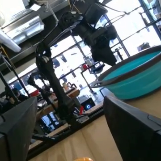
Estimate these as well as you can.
point column 33, row 25 depth: 3.76m
distance from point column 78, row 68 to point column 43, row 17: 1.82m
distance between point column 145, row 21 and point column 33, row 25: 3.00m
camera depth of point column 78, row 68: 4.37m
